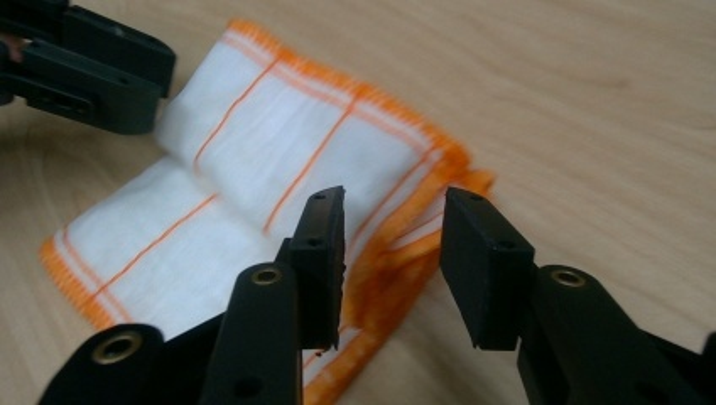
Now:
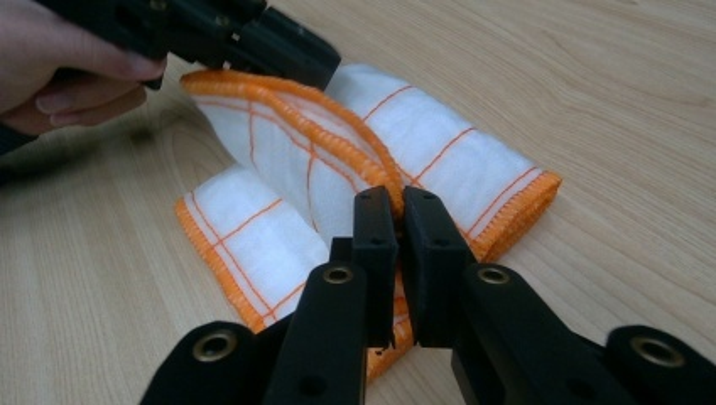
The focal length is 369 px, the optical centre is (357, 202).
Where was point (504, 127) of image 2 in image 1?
[430, 121]
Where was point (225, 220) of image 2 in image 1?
[107, 260]
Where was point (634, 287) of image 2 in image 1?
hidden
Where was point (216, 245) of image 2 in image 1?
[98, 294]
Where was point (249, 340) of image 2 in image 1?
on the gripper
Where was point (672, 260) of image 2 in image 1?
[610, 254]
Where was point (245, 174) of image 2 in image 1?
[131, 201]
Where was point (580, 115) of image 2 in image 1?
[506, 103]
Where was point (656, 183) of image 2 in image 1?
[586, 171]
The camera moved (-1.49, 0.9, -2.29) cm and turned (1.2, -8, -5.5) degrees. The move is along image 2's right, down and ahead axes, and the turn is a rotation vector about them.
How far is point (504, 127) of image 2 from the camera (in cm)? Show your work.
In image 1: (430, 121)
Lens distortion: small
Without the rotation = (430, 121) rotated by (-1.2, 8, 5.5) degrees = (492, 136)
Shift in x = 492 - 504 = -12 px
Pixels from centre = 492 - 357 = 135 px
Depth = (focal length * move right - pixels from centre * move ahead) / shift = (369 * (-1.49) - 135 * (-2.29)) / (-12) = (-549.81 - (-309.15)) / (-12) = -240.66 / (-12) = 20.1 cm
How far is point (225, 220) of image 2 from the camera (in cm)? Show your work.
In image 1: (107, 260)
Lens distortion: small
Without the rotation = (107, 260) rotated by (-1.2, 8, 5.5) degrees = (171, 243)
Shift in x = 171 - 225 = -54 px
Pixels from centre = 171 - 357 = -186 px
Depth = (focal length * move right - pixels from centre * move ahead) / shift = (369 * (-1.49) - (-186) * (-2.29)) / (-54) = (-549.81 - 425.94) / (-54) = -975.75 / (-54) = 18.1 cm
